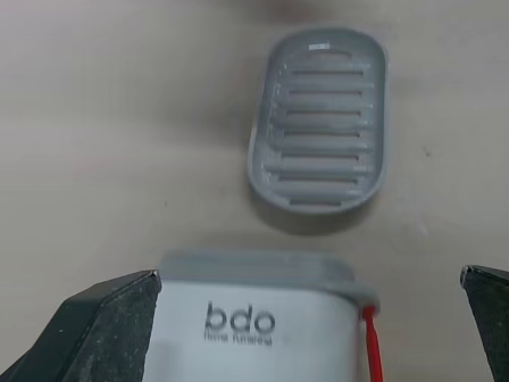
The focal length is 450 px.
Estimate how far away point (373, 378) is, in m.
0.130
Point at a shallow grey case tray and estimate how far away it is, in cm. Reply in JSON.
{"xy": [317, 158], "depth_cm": 18.4}
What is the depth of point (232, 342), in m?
0.120
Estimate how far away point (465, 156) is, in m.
0.178
